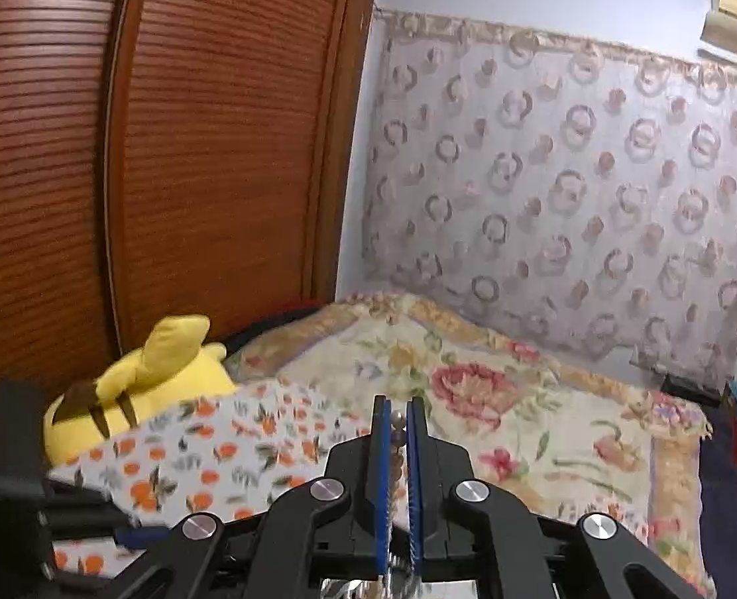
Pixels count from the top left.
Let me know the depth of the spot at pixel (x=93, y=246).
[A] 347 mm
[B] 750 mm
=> B
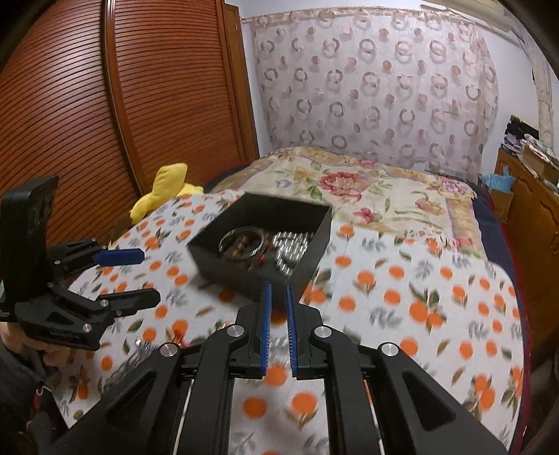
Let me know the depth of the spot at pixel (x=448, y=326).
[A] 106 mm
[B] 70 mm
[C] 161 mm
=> C
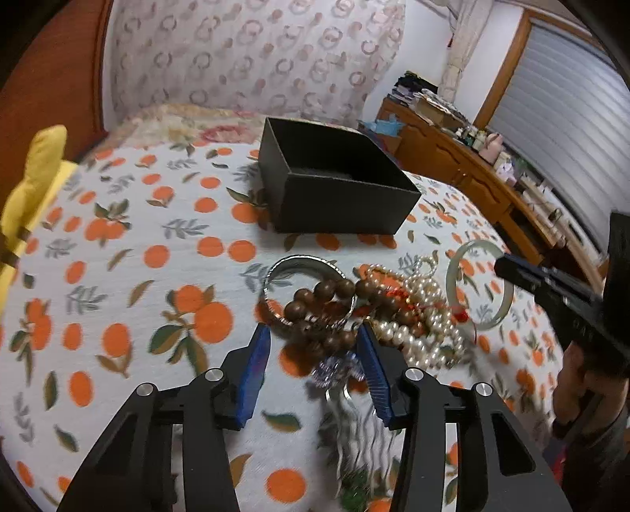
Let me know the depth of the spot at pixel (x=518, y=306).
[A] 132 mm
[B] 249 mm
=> B
